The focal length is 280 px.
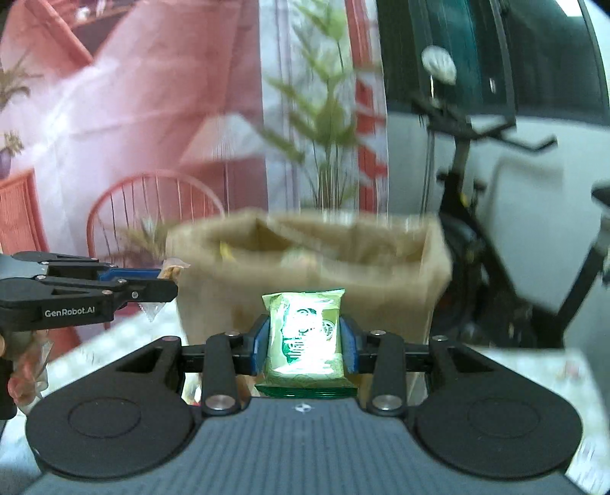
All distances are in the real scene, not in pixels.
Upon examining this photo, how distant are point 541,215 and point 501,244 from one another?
0.238 meters

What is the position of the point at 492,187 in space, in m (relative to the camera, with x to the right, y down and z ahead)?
(0.784, -0.268, 0.973)

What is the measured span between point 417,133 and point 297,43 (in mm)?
822

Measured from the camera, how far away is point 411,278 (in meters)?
0.187

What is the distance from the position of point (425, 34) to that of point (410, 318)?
166.7 centimetres

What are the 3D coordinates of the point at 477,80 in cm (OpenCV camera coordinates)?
(86.8, -86.0, 102.9)

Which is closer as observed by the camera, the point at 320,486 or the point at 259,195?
the point at 320,486

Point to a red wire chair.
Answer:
(153, 213)

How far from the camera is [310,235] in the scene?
42.8cm

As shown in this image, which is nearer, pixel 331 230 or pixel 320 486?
pixel 320 486

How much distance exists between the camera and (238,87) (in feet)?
2.017

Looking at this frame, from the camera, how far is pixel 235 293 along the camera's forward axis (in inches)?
9.94

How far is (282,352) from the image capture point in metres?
0.119

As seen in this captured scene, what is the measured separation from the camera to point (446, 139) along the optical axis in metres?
1.169

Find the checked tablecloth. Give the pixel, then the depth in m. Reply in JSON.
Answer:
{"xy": [534, 366], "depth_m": 0.327}

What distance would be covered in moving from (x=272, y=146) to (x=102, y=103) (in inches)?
18.53

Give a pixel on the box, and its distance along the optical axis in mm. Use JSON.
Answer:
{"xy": [229, 289], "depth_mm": 255}

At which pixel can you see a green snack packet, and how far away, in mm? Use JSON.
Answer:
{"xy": [304, 335], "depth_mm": 125}

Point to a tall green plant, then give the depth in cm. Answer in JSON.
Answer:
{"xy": [324, 126], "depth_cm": 72.8}

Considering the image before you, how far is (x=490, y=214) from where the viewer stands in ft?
3.325

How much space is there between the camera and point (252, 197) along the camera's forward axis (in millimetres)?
726

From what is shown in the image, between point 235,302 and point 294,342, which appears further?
point 235,302
